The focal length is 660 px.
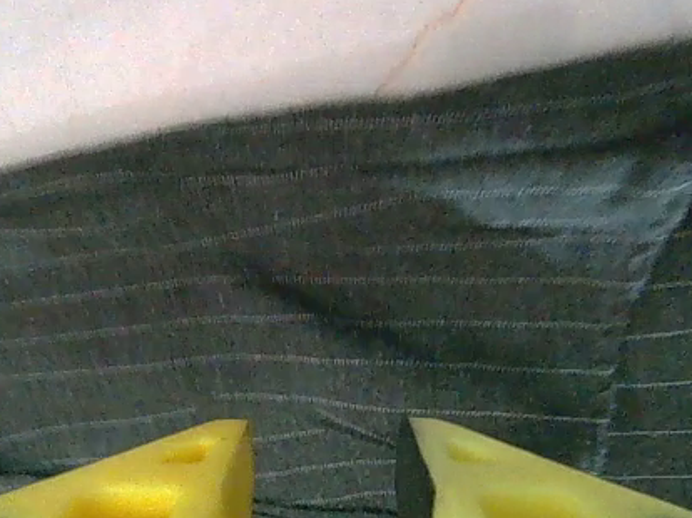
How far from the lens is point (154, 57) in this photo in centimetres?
16.9

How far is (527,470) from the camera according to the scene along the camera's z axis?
0.252 ft

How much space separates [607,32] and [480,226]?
0.052m

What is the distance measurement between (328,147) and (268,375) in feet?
0.224

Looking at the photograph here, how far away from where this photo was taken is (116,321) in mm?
192

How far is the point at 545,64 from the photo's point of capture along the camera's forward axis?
14.9 centimetres

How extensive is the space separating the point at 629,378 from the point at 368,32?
10.5cm

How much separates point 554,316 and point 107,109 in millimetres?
129

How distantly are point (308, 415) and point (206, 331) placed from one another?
0.037 m

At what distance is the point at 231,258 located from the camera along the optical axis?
0.177 meters

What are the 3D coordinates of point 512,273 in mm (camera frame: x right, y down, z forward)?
(40, 3, 162)

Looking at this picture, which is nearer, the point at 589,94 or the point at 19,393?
the point at 589,94

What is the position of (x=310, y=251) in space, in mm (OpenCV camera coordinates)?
(-9, -2, 170)

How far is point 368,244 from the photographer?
0.166 m

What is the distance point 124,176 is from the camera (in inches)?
6.93

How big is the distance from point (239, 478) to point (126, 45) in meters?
0.127

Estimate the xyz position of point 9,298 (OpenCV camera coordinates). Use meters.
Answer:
(-0.103, 0.012, 0.196)

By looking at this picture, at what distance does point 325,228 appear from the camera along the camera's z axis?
0.167 metres

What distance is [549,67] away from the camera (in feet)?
0.483
